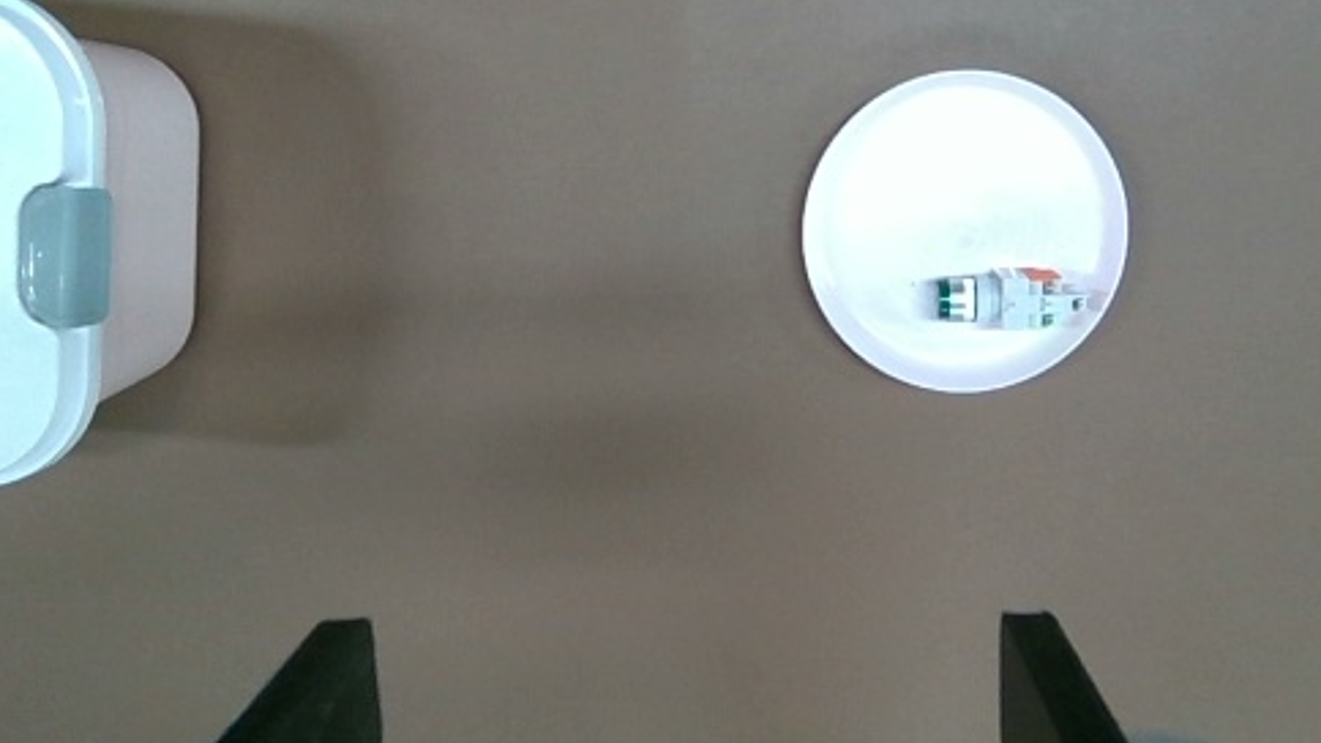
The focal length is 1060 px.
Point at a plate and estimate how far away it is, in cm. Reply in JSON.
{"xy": [956, 176], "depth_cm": 60.8}
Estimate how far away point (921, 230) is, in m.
0.612
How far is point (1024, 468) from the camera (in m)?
0.634
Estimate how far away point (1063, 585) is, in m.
0.642
